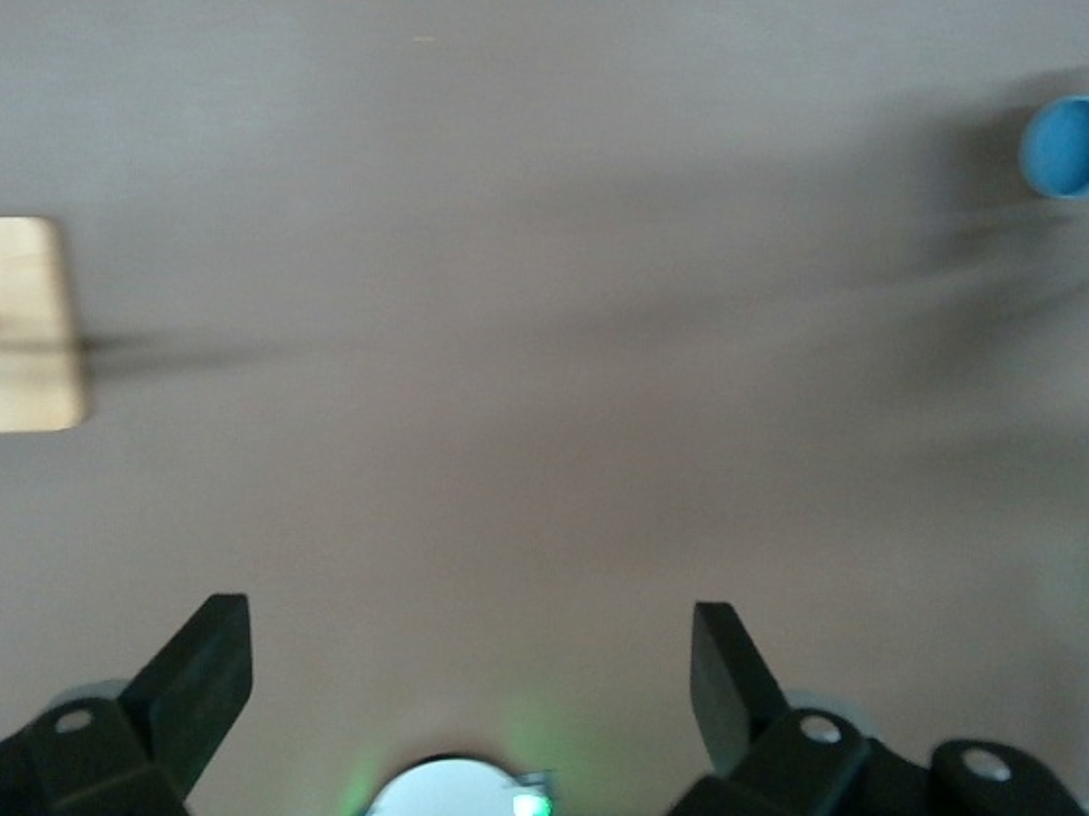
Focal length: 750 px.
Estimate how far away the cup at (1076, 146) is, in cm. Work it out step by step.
Real size ≈ 7.9 cm
Edges: (1076, 95), (1076, 198)
Size in the image = 198 - 95 = 103 px
Distance = focal length × real size / size in the image = 750 × 7.9 / 103 = 57.5 cm
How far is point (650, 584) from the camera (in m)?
0.69
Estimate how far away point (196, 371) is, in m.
0.58
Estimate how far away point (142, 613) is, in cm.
63.3
